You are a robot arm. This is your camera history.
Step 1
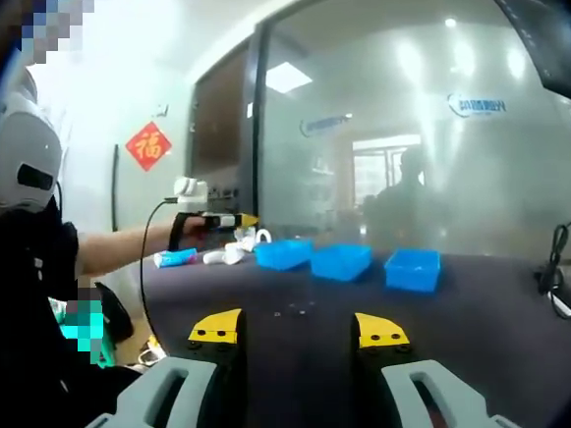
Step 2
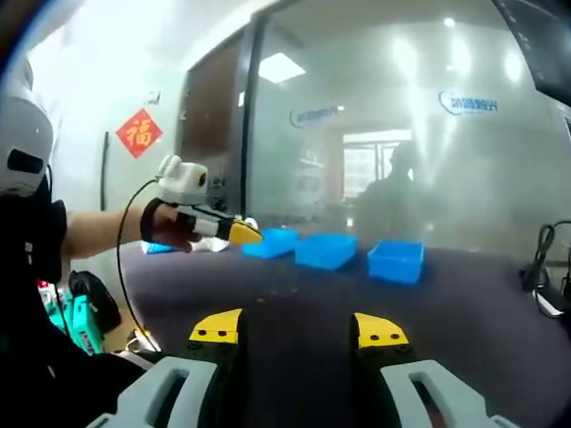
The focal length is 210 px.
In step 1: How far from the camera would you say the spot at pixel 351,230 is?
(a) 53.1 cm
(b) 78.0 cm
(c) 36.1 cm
b
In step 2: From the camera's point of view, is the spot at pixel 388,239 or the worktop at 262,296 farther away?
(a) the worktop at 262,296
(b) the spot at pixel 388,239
b
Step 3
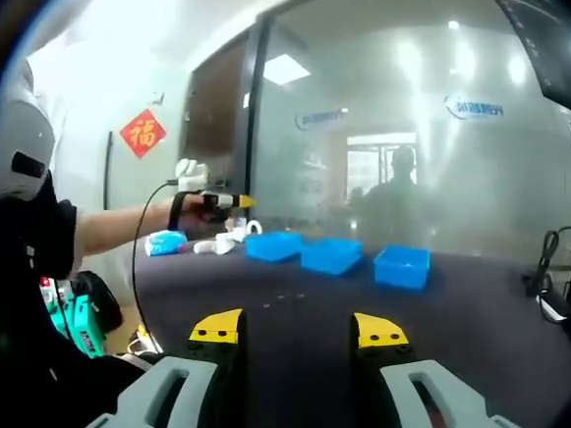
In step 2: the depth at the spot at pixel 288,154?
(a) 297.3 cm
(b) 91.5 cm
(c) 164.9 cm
b
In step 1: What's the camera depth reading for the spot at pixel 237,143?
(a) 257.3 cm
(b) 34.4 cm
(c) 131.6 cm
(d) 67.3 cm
c
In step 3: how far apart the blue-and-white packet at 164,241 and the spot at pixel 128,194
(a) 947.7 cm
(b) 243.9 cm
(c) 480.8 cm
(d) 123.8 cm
d
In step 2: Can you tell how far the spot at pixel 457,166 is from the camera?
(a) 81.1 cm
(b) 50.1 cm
b
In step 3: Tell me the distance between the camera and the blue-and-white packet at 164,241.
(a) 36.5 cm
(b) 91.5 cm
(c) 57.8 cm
c
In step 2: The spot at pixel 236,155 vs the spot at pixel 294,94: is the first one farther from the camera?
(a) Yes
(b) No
a
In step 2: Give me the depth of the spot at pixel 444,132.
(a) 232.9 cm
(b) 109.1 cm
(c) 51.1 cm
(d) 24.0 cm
c
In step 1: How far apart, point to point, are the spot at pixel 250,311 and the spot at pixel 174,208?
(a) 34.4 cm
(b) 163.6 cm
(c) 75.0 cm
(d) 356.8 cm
b
